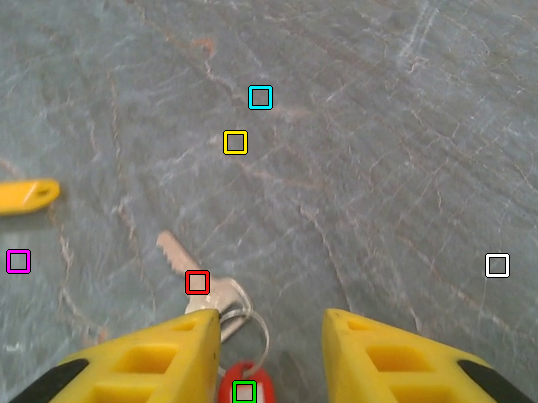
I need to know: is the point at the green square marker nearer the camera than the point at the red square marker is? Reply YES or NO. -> YES
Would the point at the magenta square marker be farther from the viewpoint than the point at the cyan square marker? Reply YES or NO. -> NO
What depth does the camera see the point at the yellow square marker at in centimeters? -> 17.7
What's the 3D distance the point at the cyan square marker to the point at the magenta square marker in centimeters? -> 14.3
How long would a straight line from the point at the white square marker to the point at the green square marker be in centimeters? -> 12.6
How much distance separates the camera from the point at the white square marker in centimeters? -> 15.3
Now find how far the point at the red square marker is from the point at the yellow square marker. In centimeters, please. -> 7.7
